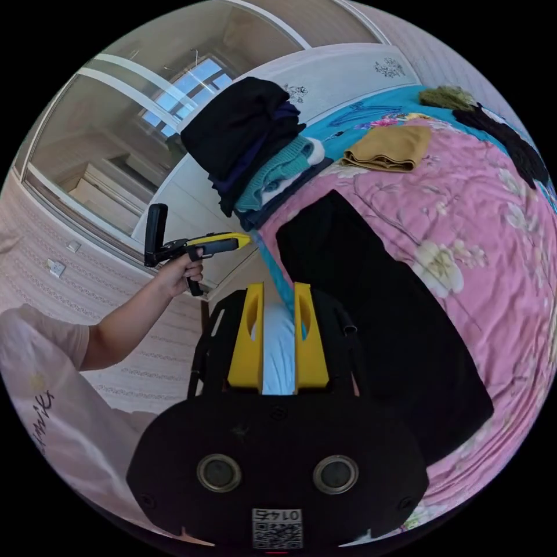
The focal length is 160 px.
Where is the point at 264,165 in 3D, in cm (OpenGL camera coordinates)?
(-4.1, 34.9, -40.1)

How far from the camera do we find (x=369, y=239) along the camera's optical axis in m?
0.280

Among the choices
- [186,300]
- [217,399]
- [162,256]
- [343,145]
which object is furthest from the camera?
[186,300]

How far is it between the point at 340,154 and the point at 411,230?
0.448m

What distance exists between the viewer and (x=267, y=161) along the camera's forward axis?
39.7cm

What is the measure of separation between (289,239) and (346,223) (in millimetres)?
156

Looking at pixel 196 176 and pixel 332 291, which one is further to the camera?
pixel 196 176

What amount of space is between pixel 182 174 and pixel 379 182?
1.232 metres

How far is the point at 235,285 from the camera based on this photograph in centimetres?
166.7

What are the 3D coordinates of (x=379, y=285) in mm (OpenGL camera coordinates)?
(166, -1, -238)

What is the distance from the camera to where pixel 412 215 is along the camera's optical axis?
0.245 metres

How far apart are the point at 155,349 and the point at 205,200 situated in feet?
3.965

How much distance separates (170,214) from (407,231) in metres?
1.462

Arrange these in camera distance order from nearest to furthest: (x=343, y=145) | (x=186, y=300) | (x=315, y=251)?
(x=315, y=251) → (x=343, y=145) → (x=186, y=300)

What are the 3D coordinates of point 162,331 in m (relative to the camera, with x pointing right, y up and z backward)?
(-0.954, -0.380, -1.102)

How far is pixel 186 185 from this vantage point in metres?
0.962

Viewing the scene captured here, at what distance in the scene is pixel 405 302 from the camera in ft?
0.663

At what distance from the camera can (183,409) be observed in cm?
4.2

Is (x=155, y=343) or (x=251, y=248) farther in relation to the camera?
(x=251, y=248)

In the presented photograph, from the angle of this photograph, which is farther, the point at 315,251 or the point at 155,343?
the point at 155,343

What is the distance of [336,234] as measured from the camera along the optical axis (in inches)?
12.92

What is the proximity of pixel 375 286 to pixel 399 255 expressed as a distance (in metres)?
0.084

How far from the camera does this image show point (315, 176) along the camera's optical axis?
47.4 cm
